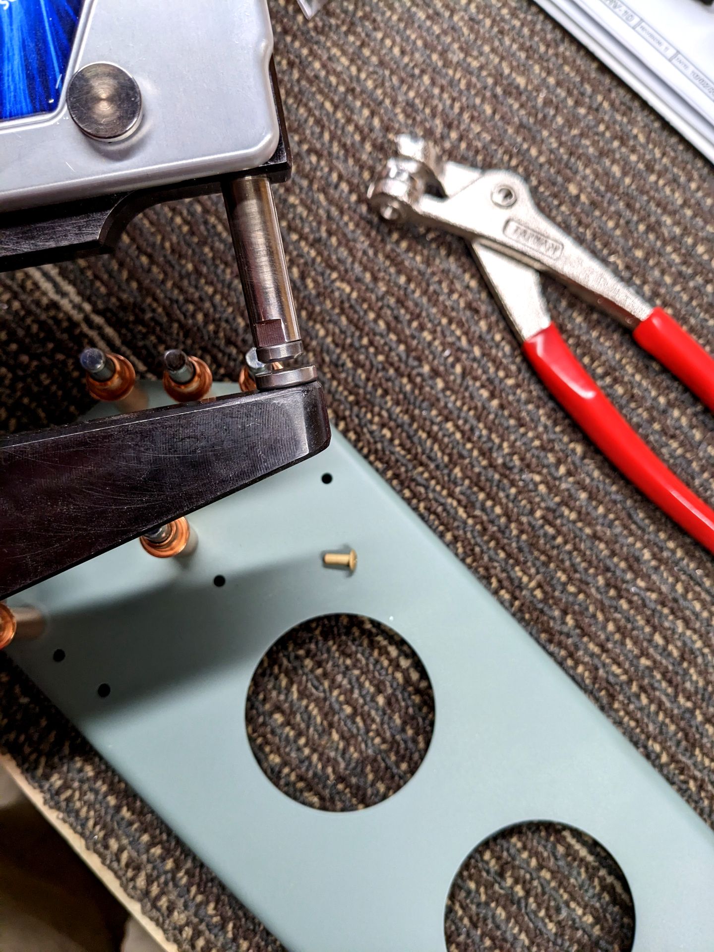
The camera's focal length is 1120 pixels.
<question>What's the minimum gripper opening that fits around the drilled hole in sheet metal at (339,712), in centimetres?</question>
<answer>Around 5.1cm, I'd say.</answer>
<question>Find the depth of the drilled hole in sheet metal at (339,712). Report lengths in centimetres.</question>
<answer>29.2cm from the camera.</answer>
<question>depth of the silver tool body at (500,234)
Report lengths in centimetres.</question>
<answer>About 28.4cm from the camera.</answer>
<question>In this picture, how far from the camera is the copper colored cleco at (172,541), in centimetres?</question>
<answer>Somewhere near 26.5cm.</answer>
